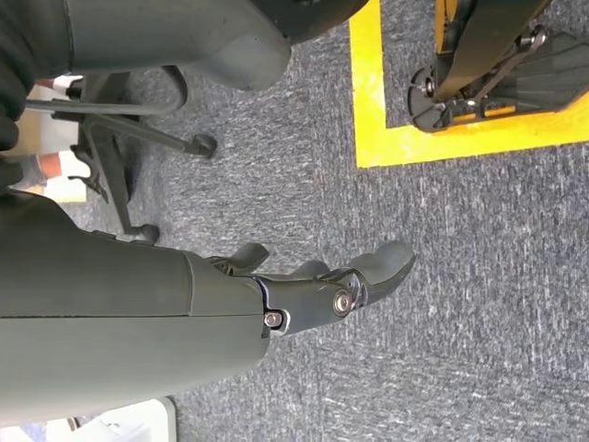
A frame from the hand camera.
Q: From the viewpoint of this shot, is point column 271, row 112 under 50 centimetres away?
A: nope
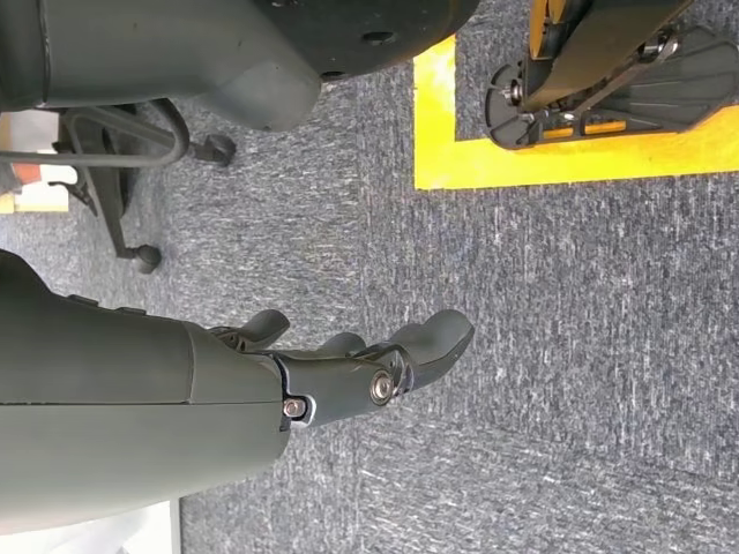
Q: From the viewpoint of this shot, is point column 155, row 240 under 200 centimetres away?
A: yep
